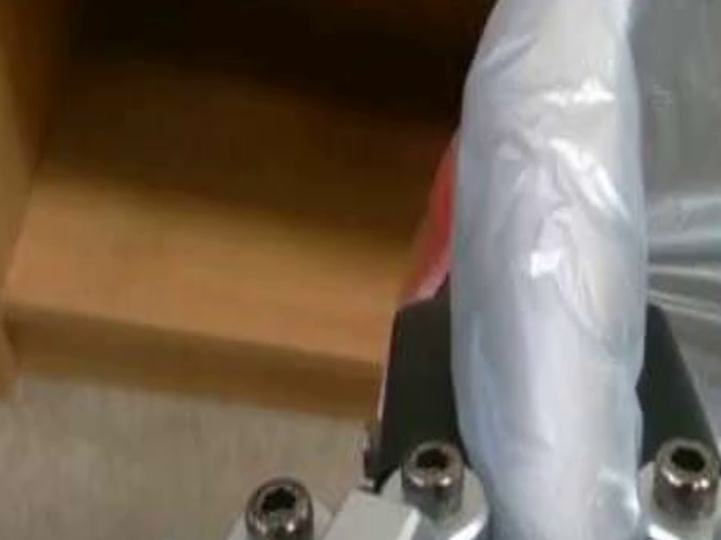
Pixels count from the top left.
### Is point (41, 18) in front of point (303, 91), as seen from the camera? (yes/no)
yes

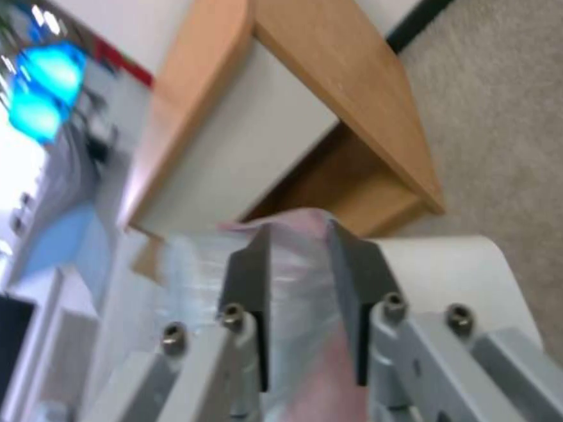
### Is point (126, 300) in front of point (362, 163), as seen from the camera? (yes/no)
no

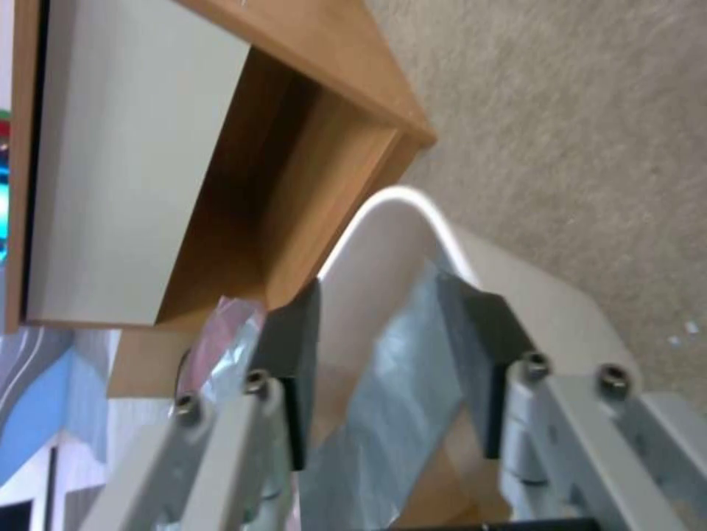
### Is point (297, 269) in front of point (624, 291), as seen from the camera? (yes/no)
no

